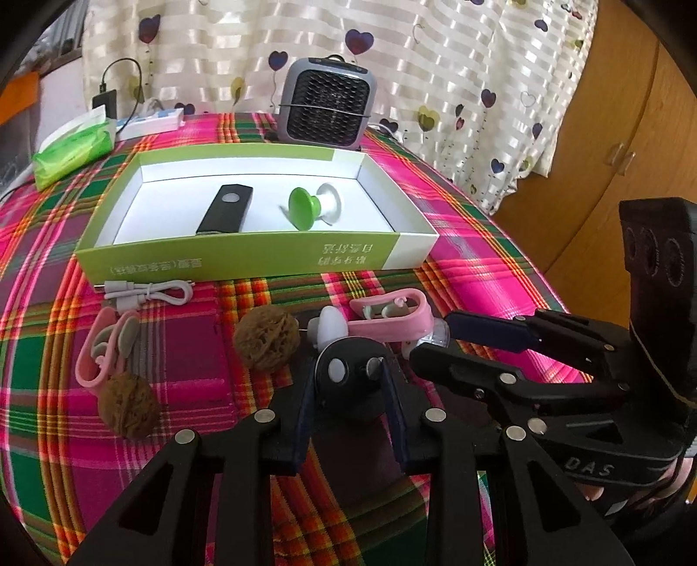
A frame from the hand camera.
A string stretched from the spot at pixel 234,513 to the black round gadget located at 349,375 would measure 7.7 cm.
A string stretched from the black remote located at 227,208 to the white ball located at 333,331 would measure 11.1 cm.
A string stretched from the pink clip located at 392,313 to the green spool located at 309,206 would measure 9.7 cm.
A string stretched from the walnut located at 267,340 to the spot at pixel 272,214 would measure 12.8 cm.
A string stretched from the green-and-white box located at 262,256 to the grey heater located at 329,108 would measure 24.6 cm.
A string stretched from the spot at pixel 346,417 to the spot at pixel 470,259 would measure 20.3 cm.
